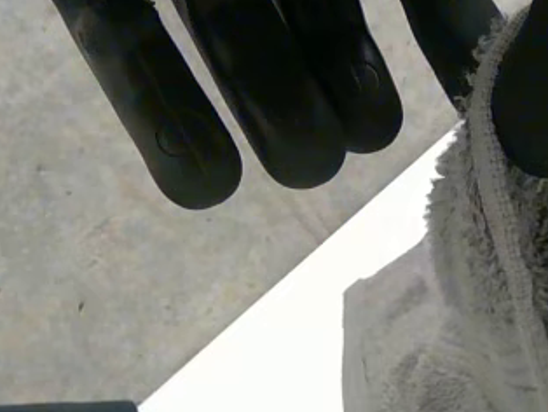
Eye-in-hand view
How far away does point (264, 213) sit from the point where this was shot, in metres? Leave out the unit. 0.658
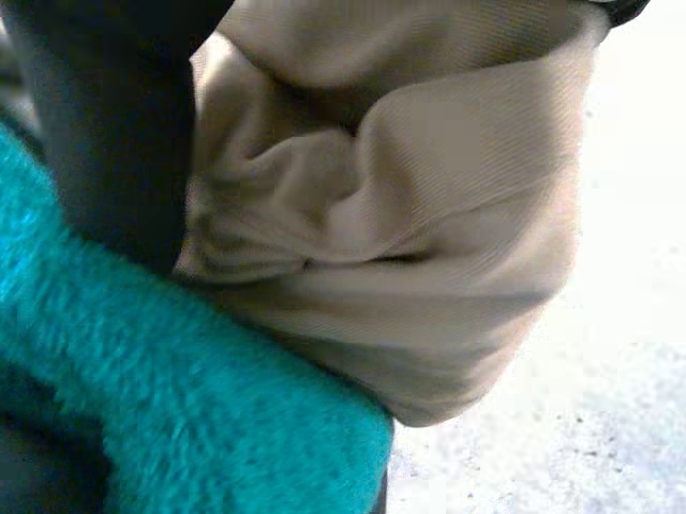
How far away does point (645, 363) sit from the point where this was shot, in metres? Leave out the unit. 0.502
